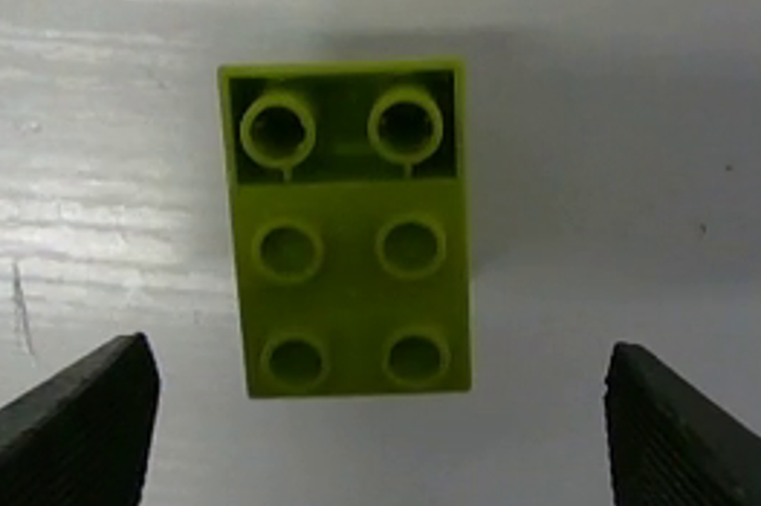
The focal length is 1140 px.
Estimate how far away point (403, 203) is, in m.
0.149
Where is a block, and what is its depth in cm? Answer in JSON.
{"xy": [345, 151], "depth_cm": 14.9}
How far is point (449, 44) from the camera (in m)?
0.179
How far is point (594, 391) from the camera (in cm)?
19.9
